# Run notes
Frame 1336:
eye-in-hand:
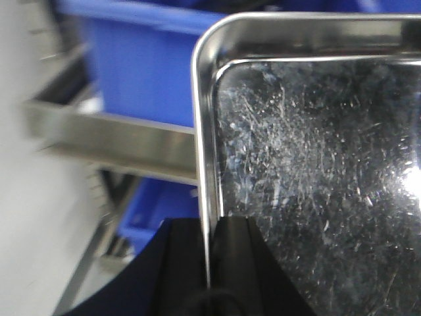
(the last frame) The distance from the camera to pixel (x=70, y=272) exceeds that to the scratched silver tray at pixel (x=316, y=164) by 91.4 centimeters.
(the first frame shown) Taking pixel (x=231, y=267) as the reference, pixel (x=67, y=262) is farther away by 96.0 centimeters.
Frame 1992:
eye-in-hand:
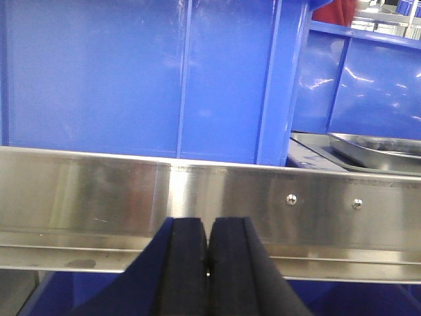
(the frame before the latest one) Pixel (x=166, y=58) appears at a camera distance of 38.4 centimeters.
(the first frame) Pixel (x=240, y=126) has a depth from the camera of 16.0 centimeters.
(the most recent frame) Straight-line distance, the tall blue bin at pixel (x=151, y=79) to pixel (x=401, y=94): 50.1 centimeters.
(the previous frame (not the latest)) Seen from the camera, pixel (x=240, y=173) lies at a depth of 15.6 centimeters.
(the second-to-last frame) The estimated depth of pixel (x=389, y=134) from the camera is 16.8 centimeters.
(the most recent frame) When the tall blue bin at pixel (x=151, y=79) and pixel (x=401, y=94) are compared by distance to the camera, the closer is the tall blue bin at pixel (x=151, y=79).
